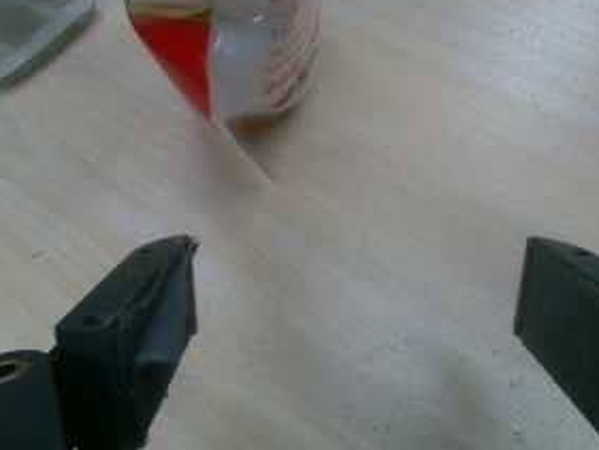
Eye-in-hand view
Taking depth into account, point [570, 263] and point [109, 295] are 7.8 centimetres apart.
Of point [340, 135] and point [156, 395], nearest the camera position is point [156, 395].
Seen from the camera, point [28, 323] lies at a depth of 14.1 centimetres.
The range from the camera to point [570, 263] is 8.0 centimetres.
From the viewpoint of this photo, point [246, 448] is 11.8 centimetres away.
Seen from the camera, point [570, 278] lies at a depth of 7.9 centimetres.
The distance separating point [340, 135] and point [570, 278] is roughly 10.6 centimetres.
